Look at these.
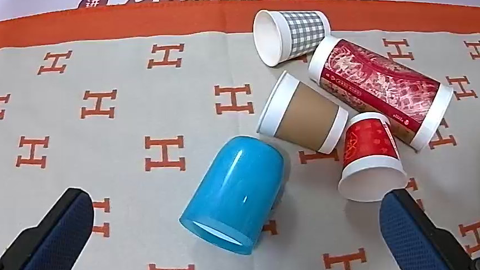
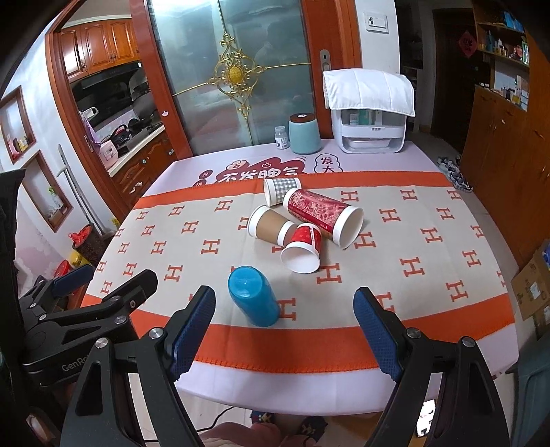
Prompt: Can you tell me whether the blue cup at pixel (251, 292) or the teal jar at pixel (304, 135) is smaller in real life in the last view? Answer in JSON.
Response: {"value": "blue cup"}

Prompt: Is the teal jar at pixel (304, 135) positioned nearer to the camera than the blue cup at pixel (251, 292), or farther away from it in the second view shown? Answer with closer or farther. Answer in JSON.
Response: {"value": "farther"}

